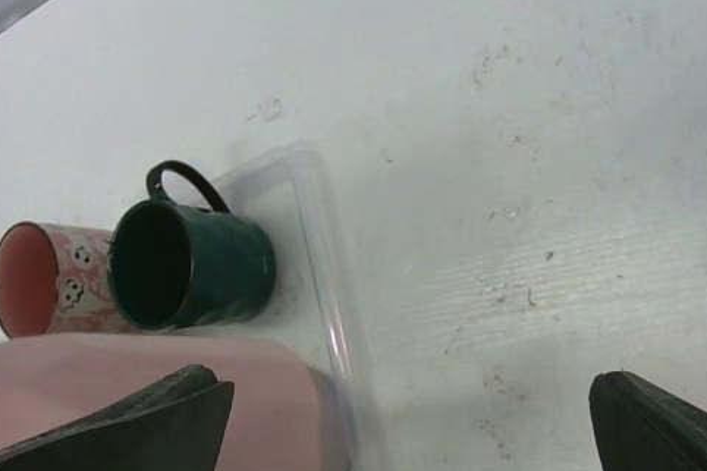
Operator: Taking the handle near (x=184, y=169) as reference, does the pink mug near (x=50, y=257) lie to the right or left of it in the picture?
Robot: left
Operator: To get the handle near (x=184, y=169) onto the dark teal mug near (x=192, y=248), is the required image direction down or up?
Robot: down
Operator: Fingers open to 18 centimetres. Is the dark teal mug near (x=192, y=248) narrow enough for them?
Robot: Yep
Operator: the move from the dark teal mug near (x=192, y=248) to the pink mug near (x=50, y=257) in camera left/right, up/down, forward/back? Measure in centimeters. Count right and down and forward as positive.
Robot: -12.8, 0.1, 6.2
